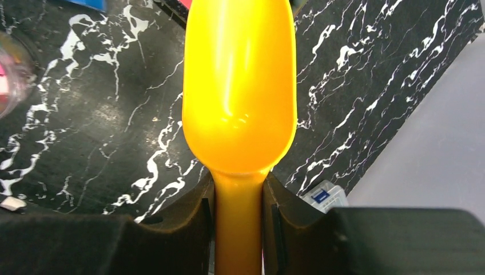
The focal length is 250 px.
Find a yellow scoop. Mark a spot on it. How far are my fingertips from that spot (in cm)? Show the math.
Where the fingertips would meet: pixel (239, 172), depth ≈ 14.9 cm
Yellow scoop: pixel (239, 66), depth ≈ 12.0 cm
Ahead = object depth - fingertip depth = 12.0 - 14.9 = -2.9 cm
Right of the fingertips ≈ 0.0 cm
Down from the fingertips ≈ -5.5 cm
Distance = sqrt(ahead^2 + right^2 + down^2) = sqrt((-2.9)^2 + 0.0^2 + (-5.5)^2) = 6.2 cm
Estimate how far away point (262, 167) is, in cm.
11.2
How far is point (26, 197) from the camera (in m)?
0.28
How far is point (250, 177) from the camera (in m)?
0.11
